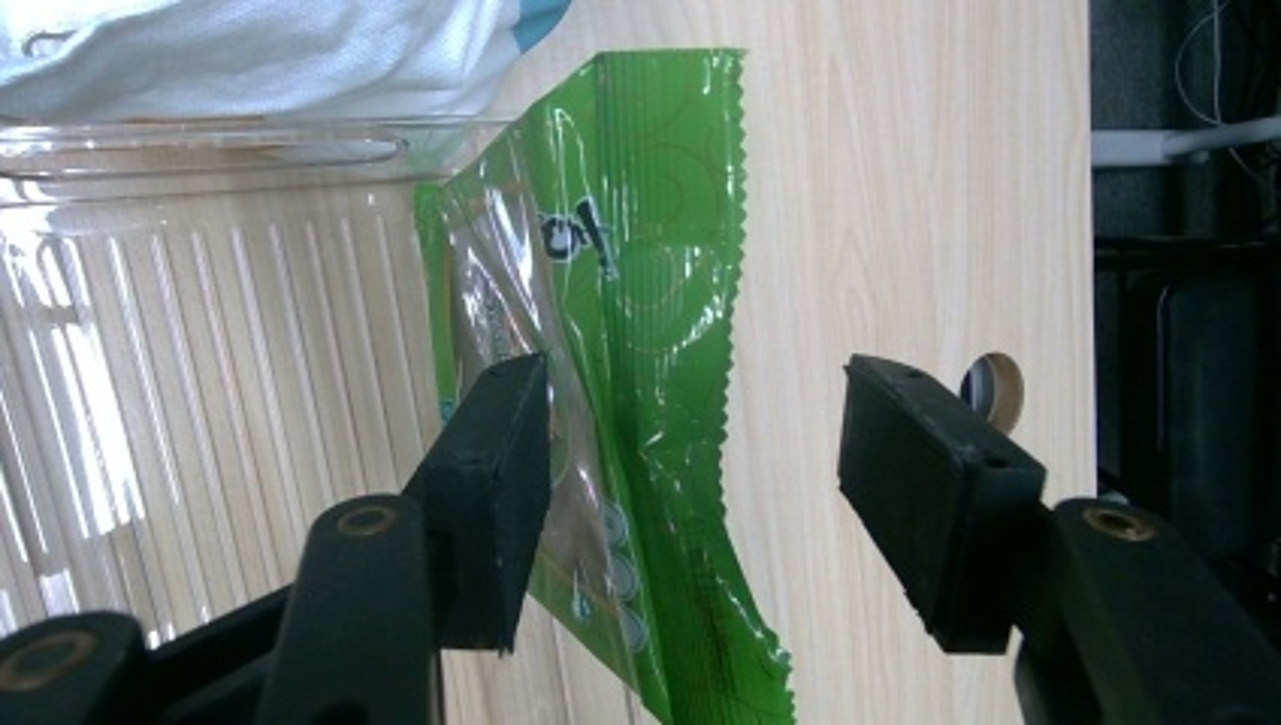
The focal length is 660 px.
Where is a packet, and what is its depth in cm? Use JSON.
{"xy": [581, 234], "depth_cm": 10.1}
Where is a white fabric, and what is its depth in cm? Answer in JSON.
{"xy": [179, 58], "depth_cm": 11.5}
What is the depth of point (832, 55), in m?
0.279
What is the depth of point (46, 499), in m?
0.189
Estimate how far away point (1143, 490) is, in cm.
83.9
